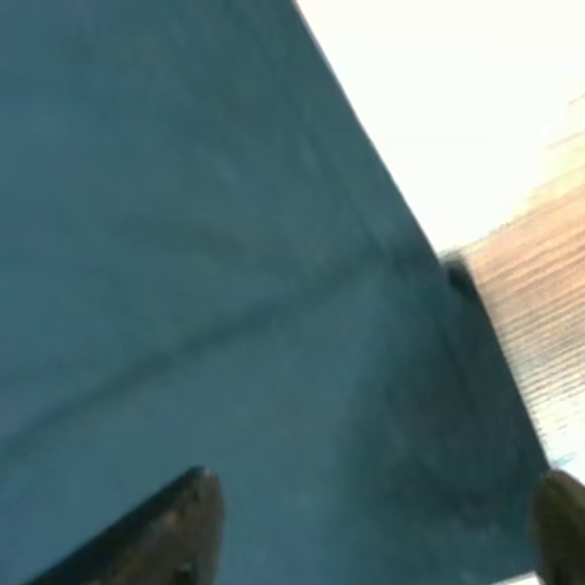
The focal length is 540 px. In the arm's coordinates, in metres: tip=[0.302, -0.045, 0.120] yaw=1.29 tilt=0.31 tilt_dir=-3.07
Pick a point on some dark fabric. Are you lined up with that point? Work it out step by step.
Dark fabric: pixel (154, 300)
Spot straight below the gripper: (409, 344)
Gap right in the picture ≈ -0.106 m
Gap up in the picture ≈ 0.015 m
Picture right, in the arm's axes = (cos(yaw), sin(yaw)) = (cos(1.29), sin(1.29)) = (0.277, 0.961)
Picture up, in the arm's axes = (-sin(yaw), cos(yaw)) = (-0.961, 0.277)
Move = gap right · picture right + gap up · picture up = -0.106 · (0.277, 0.961) + 0.015 · (-0.961, 0.277) = (-0.044, -0.098) m
Goal = tip + move = (0.302, -0.045) + (-0.044, -0.098) = (0.258, -0.143) m
Length of the move = √((-0.044)² + (-0.098)²) = 0.107 m
Lined up (within 0.02 m)? 0.107 ≥ 0.02, so no
